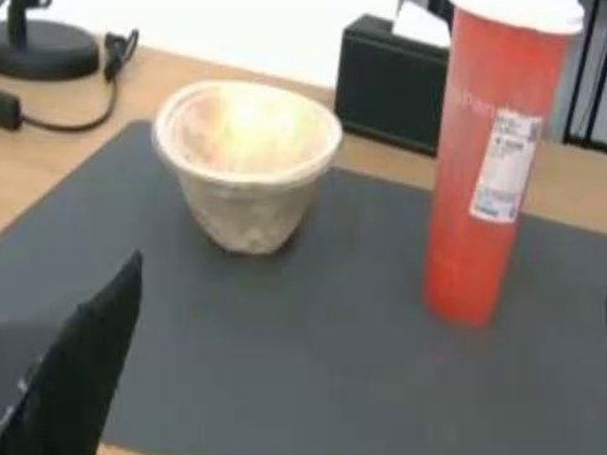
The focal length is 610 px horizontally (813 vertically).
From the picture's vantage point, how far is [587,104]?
121.00 inches

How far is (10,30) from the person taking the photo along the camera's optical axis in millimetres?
787

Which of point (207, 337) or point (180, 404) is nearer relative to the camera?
point (180, 404)

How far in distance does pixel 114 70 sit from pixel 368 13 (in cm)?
36.3

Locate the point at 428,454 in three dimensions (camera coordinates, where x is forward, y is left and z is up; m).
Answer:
(0.337, -0.071, -0.096)

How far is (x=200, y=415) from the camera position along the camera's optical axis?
1.113ft

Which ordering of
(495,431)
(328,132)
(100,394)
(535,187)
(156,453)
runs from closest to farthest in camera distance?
(100,394)
(156,453)
(495,431)
(328,132)
(535,187)

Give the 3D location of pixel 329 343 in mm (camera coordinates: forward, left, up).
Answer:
(411, -18, -59)

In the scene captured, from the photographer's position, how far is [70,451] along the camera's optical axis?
0.098 metres

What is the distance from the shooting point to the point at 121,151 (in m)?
0.615

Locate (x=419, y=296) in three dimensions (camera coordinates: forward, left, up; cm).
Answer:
(47.5, -9.2, -4.0)

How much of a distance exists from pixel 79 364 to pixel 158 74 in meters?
0.798

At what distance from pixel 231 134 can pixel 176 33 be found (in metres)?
0.447

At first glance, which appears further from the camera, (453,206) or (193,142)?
(193,142)

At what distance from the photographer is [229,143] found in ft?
1.864

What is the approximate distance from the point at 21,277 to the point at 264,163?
22.7cm

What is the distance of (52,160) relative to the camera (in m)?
0.581

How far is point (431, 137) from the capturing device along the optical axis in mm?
742

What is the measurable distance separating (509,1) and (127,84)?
55.5cm

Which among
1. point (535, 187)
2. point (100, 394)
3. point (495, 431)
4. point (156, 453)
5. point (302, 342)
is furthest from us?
point (535, 187)

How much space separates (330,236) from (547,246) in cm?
21.8

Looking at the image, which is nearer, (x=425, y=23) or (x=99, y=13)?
(x=425, y=23)

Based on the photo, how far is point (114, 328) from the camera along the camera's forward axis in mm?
116
